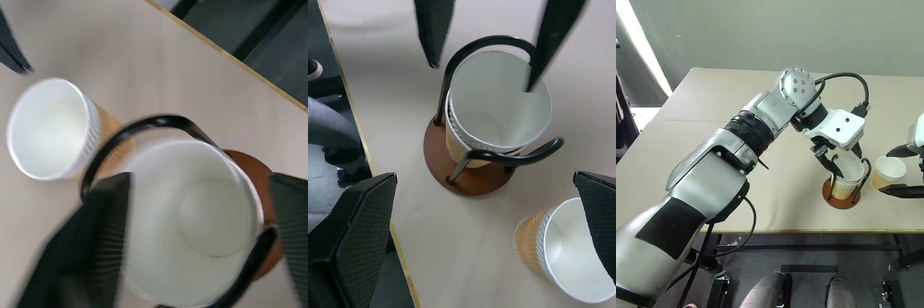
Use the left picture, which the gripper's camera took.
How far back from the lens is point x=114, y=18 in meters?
0.324 m

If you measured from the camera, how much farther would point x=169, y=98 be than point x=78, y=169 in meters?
0.059 m

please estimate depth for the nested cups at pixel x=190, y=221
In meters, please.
0.237 m

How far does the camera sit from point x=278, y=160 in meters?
0.239 m

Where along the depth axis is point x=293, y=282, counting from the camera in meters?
0.087 m

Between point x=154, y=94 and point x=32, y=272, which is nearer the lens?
point x=32, y=272

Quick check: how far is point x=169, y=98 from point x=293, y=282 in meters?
0.216 m

